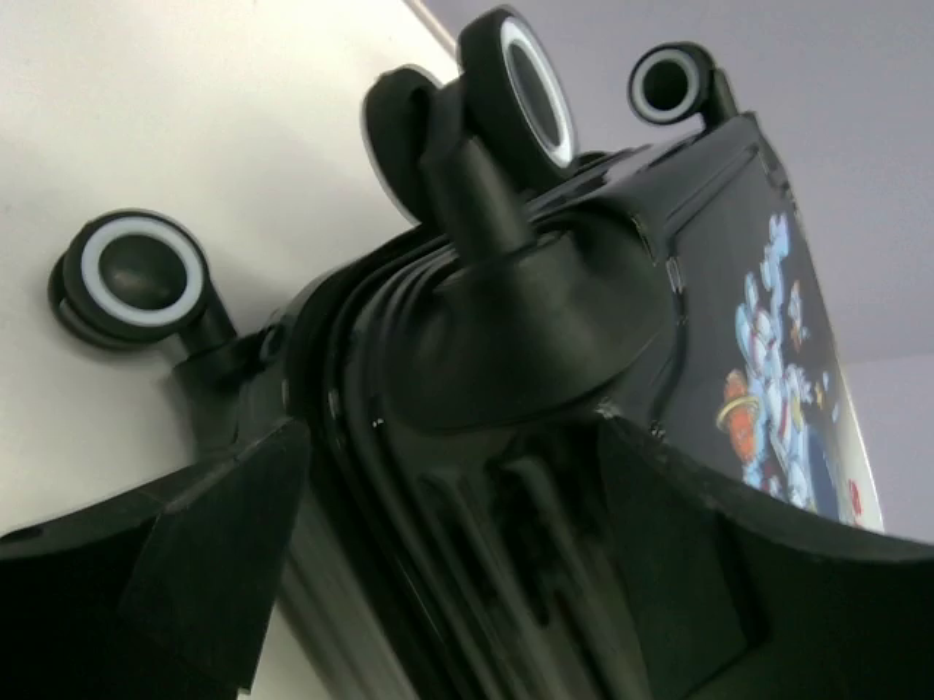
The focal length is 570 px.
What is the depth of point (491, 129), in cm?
15.1
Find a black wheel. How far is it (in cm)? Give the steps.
Position in the image: (127, 283)
Edges: (96, 219), (157, 340)
Span in the image = sqrt((157 - 96)**2 + (340 - 219)**2) = 136 px
Physical span ~ 5.4 cm
Depth = focal length * physical span / span in the image = 570 * 5.4 / 136 = 22.6 cm
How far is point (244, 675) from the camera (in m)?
0.11
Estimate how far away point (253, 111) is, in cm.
33.7
